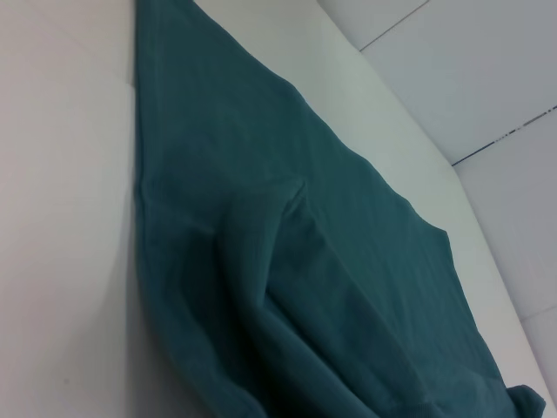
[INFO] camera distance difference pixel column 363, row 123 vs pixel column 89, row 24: 40 cm
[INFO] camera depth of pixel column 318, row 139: 52 cm
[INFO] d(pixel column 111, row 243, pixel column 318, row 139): 32 cm
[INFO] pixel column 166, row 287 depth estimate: 25 cm
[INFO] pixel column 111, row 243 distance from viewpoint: 24 cm
